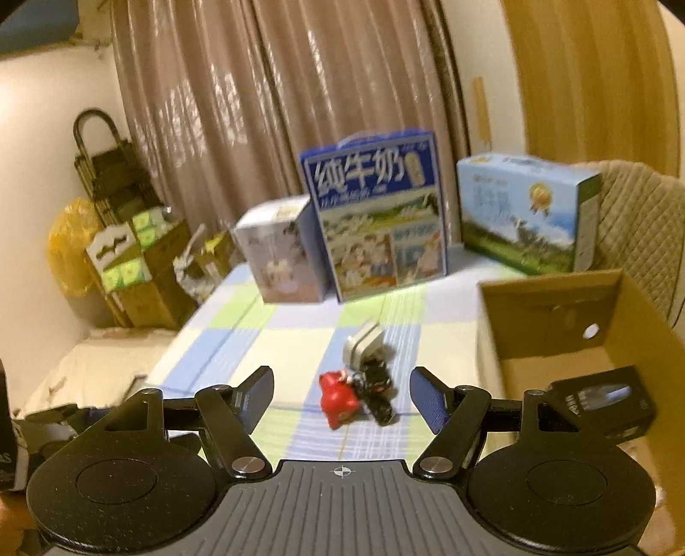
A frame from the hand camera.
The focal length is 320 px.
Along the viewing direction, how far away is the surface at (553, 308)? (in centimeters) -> 34.3 cm
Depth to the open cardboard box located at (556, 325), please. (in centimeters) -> 35.5 cm
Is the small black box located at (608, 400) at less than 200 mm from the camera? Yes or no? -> no
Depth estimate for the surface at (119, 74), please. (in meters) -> 1.312 m
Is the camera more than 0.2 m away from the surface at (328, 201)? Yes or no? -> yes
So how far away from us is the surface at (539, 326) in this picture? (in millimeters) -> 363 mm
